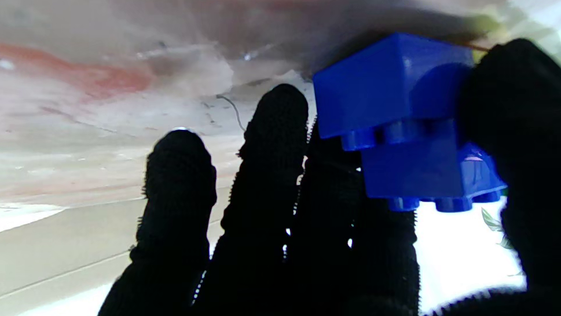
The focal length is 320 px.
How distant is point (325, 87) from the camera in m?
0.086

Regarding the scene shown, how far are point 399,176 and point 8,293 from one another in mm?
401

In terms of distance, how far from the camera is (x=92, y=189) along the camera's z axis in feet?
0.839

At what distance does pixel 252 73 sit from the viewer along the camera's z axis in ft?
0.279

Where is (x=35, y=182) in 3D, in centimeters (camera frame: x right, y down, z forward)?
(-13.6, 1.3, 18.6)

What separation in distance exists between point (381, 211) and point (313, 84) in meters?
0.048

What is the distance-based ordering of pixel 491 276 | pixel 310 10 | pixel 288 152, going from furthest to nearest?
1. pixel 491 276
2. pixel 288 152
3. pixel 310 10

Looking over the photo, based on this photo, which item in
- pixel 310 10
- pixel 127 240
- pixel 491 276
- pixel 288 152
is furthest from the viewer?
pixel 491 276

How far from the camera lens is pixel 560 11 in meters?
0.075

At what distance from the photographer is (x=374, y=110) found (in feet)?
0.242

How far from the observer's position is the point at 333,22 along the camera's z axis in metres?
0.065

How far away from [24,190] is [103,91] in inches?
6.64

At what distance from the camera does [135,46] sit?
0.212 feet

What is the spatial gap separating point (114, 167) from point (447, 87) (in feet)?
0.562

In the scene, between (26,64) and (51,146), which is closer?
(26,64)

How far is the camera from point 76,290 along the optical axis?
34.8 centimetres

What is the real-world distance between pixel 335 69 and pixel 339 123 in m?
0.014

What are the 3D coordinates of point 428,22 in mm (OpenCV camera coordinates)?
(35, -32, 71)

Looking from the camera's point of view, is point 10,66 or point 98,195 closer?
point 10,66

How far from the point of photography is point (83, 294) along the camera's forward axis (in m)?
0.349

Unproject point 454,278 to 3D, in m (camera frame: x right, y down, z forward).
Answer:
(0.357, 0.245, 0.639)

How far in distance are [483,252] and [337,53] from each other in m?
0.797

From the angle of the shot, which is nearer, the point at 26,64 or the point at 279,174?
the point at 26,64
